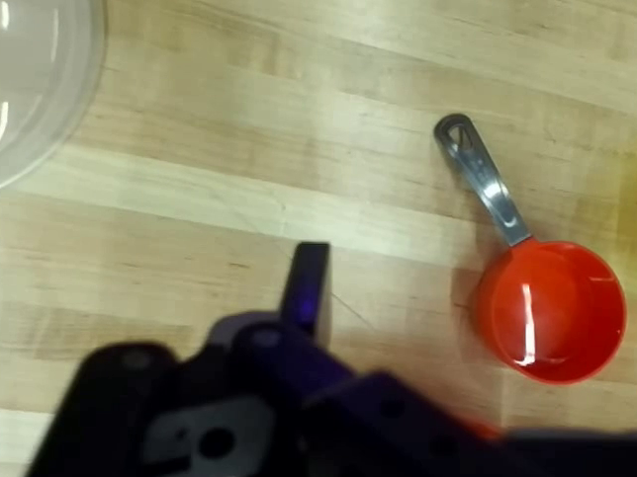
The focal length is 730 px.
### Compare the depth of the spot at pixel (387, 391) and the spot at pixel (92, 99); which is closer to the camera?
The spot at pixel (387, 391)

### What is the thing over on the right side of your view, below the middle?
It's a red measuring cup.

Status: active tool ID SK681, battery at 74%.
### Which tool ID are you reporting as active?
SK681

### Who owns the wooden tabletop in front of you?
I can't tell who owns it from a photo.

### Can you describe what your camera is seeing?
A wooden surface with a red measuring cup with a grey handle on the right, part of a clear round container at the top left, and a dark, blurry gripper at the bottom.

